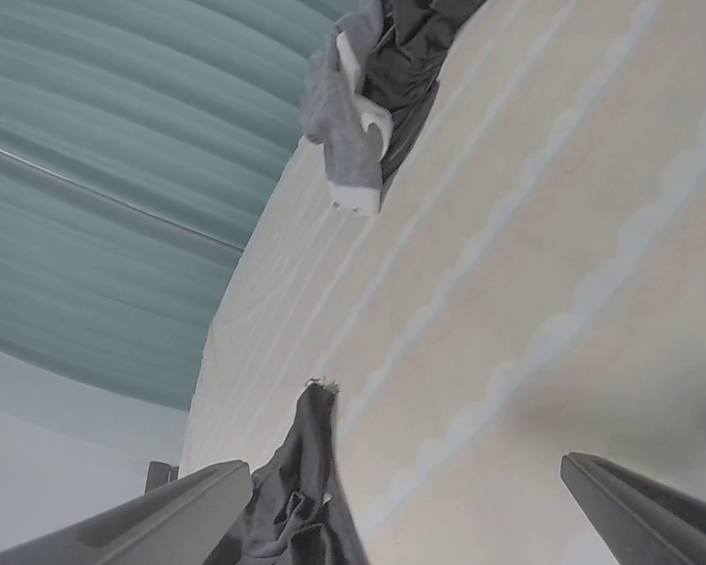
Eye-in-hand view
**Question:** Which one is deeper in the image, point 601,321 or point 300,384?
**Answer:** point 300,384

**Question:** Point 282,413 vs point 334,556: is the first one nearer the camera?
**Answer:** No

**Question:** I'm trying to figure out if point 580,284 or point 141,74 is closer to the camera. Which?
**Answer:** point 580,284

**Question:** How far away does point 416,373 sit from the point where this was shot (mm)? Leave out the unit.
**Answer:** 193

